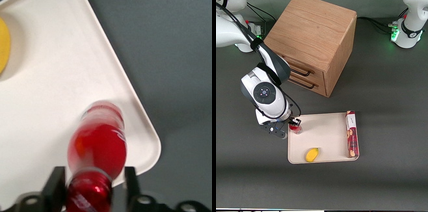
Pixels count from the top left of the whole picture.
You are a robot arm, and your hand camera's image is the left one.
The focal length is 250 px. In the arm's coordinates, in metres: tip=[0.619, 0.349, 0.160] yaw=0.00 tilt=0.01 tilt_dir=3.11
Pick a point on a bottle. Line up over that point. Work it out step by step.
Bottle: at (98, 145)
Where the gripper would land: (91, 180)
Error right in the picture: about 0.004 m
Error up in the picture: about 0.014 m
Picture right, in the arm's axes = (cos(yaw), sin(yaw)) = (cos(0.00), sin(0.00)) = (1.000, 0.000)
Picture up, in the arm's axes = (-sin(yaw), cos(yaw)) = (0.000, 1.000)
Move = error right * picture right + error up * picture up = 0.004 * (1.000, 0.000) + 0.014 * (0.000, 1.000) = (0.004, 0.014) m
Goal = tip + move = (0.619, 0.349) + (0.004, 0.014) = (0.623, 0.363) m
Distance to move = sqrt(0.004^2 + 0.014^2) = 0.015 m
Lined up before the move (within 0.02 m)? 0.015 < 0.02, so yes
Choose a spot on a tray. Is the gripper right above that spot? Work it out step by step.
Tray: at (26, 125)
Where the gripper would land: (91, 180)
Error right in the picture: about -0.095 m
Error up in the picture: about -0.006 m (measured parallel to the ground, though from here the point appears above the landing spot)
Picture right, in the arm's axes = (cos(yaw), sin(yaw)) = (cos(0.00), sin(0.00)) = (1.000, 0.000)
Picture up, in the arm's axes = (-sin(yaw), cos(yaw)) = (0.000, 1.000)
Move = error right * picture right + error up * picture up = -0.095 * (1.000, 0.000) + (-0.006) * (0.000, 1.000) = (-0.095, -0.006) m
Goal = tip + move = (0.619, 0.349) + (-0.095, -0.006) = (0.524, 0.343) m
Distance to move = sqrt((-0.095)^2 + (-0.006)^2) = 0.095 m
Lined up (within 0.02 m)? 0.095 >= 0.02, so no
